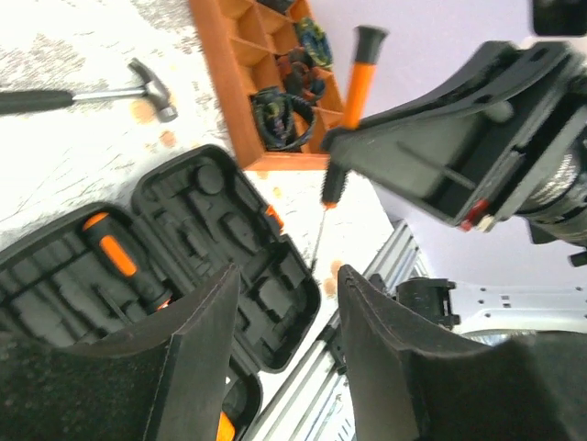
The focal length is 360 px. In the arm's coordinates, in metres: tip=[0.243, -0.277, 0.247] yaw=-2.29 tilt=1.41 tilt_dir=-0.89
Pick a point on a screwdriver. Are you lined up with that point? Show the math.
Screwdriver: pixel (116, 247)
Where the gripper would land, going straight down: (87, 335)
Error right in the picture: about -0.005 m (measured in the arm's xy plane; from this camera angle, the point appears right of the landing spot)
Error up in the picture: about 0.066 m
Picture right, in the arm's axes = (cos(yaw), sin(yaw)) = (cos(-2.29), sin(-2.29)) = (-0.659, -0.752)
Picture up, in the arm's axes = (-sin(yaw), cos(yaw)) = (0.752, -0.659)
Move = error right * picture right + error up * picture up = -0.005 * (-0.659, -0.752) + 0.066 * (0.752, -0.659) = (0.053, -0.040) m
New position = tip + move = (0.243, -0.277) + (0.053, -0.040) = (0.296, -0.317) m
Distance to move = sqrt(0.053^2 + (-0.040)^2) = 0.066 m
Lined up (within 0.02 m)? 0.066 >= 0.02, so no
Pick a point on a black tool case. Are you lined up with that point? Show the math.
Black tool case: pixel (198, 218)
Where the gripper would land, going straight down: (87, 335)
Error right in the picture: about 0.077 m
Error up in the picture: about 0.132 m
Picture right, in the arm's axes = (cos(yaw), sin(yaw)) = (cos(-2.29), sin(-2.29)) = (-0.659, -0.752)
Picture up, in the arm's axes = (-sin(yaw), cos(yaw)) = (0.752, -0.659)
Move = error right * picture right + error up * picture up = 0.077 * (-0.659, -0.752) + 0.132 * (0.752, -0.659) = (0.049, -0.145) m
New position = tip + move = (0.243, -0.277) + (0.049, -0.145) = (0.292, -0.422) m
Distance to move = sqrt(0.049^2 + (-0.145)^2) = 0.153 m
Lined up (within 0.02 m)? 0.153 >= 0.02, so no
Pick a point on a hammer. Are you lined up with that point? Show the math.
Hammer: pixel (38, 100)
Where the gripper would land, going straight down: (87, 335)
Error right in the picture: about -0.091 m
Error up in the picture: about 0.185 m
Picture right, in the arm's axes = (cos(yaw), sin(yaw)) = (cos(-2.29), sin(-2.29)) = (-0.659, -0.752)
Picture up, in the arm's axes = (-sin(yaw), cos(yaw)) = (0.752, -0.659)
Move = error right * picture right + error up * picture up = -0.091 * (-0.659, -0.752) + 0.185 * (0.752, -0.659) = (0.199, -0.053) m
New position = tip + move = (0.243, -0.277) + (0.199, -0.053) = (0.442, -0.330) m
Distance to move = sqrt(0.199^2 + (-0.053)^2) = 0.206 m
Lined up (within 0.02 m)? 0.206 >= 0.02, so no
